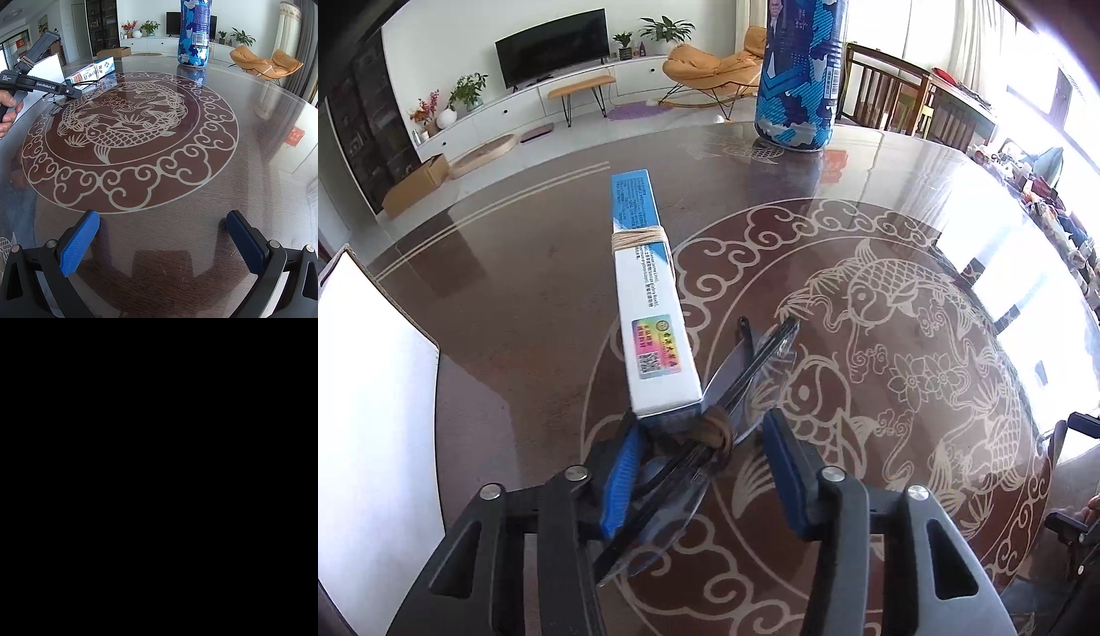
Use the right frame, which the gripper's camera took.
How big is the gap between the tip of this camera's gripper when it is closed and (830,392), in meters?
0.064

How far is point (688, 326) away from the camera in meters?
0.153

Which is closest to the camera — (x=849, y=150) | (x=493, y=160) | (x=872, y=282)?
(x=872, y=282)

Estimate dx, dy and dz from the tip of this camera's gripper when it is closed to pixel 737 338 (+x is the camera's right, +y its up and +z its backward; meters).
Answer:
(0.019, 0.035, -0.019)

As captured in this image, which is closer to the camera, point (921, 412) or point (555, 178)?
point (921, 412)

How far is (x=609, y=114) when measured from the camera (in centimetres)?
169.3

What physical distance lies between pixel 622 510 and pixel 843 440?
0.100 meters

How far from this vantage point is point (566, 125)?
1.700 meters

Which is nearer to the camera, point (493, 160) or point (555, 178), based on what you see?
point (555, 178)

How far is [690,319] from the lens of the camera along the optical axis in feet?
0.511

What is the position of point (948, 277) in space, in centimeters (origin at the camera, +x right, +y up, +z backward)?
(19.9, 5.0, -17.7)

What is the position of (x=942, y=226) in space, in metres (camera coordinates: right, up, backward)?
(0.245, 0.115, -0.214)

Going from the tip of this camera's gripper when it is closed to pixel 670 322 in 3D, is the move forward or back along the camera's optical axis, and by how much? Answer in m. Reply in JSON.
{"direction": "back", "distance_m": 0.024}

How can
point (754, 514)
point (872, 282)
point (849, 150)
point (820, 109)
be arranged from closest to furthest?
point (754, 514)
point (872, 282)
point (820, 109)
point (849, 150)

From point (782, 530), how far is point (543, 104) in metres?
2.724

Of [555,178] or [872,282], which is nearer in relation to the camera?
[872,282]

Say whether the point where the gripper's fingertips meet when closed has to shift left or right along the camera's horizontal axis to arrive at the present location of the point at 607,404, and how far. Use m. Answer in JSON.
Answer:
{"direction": "left", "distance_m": 0.043}

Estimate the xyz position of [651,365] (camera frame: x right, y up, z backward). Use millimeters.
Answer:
(-17, -9, -101)

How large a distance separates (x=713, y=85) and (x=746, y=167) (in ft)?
5.080

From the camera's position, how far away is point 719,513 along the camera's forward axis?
108mm

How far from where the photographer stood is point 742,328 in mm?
153

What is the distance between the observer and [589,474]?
0.074m

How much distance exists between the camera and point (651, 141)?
0.278 m

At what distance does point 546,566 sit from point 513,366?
126 millimetres

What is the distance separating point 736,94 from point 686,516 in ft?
5.898

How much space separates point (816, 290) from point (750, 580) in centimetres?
15.4

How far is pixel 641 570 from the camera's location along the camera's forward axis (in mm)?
95
